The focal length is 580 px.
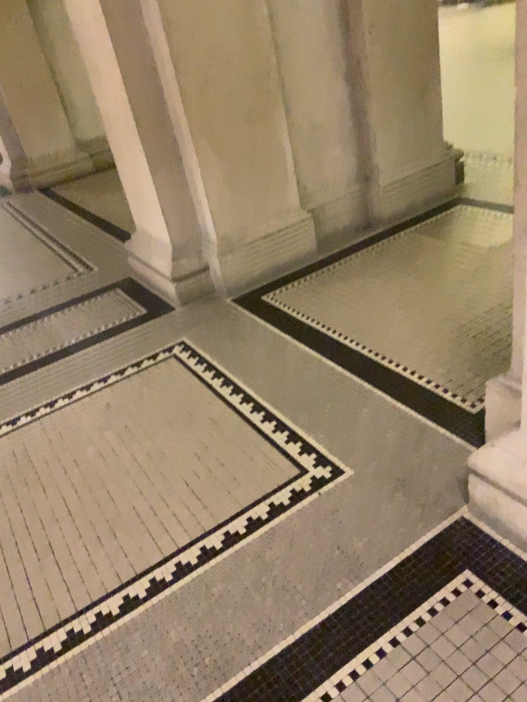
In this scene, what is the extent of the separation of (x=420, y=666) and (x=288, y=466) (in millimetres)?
750

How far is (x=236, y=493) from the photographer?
1845 mm

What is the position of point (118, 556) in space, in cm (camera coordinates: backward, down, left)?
(-171, 63, 42)

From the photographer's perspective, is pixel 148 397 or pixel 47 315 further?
pixel 47 315

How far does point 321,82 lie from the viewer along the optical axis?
3.10 meters

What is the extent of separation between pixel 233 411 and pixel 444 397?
773 mm

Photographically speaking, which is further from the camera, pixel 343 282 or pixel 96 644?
pixel 343 282

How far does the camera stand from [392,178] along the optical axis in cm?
345

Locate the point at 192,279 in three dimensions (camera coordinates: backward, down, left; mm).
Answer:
(-3150, -344, 378)

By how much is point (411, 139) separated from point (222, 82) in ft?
4.20

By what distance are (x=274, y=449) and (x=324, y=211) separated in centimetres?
181

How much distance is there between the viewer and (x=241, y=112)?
2.82 metres

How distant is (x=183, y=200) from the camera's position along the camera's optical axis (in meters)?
2.96

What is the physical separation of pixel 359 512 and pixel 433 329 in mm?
1037

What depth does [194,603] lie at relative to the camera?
1.52m

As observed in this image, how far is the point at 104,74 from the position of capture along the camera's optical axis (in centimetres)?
284

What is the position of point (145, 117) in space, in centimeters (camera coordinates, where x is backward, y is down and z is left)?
(-277, -107, 55)

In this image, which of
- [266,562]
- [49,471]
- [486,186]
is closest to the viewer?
[266,562]

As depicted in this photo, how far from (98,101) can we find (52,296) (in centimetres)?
127

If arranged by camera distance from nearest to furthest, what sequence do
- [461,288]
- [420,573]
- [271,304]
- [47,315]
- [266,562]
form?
[420,573], [266,562], [461,288], [271,304], [47,315]

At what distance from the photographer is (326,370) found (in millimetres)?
2344

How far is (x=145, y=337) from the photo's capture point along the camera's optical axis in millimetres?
2930

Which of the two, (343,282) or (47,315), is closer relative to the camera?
(343,282)
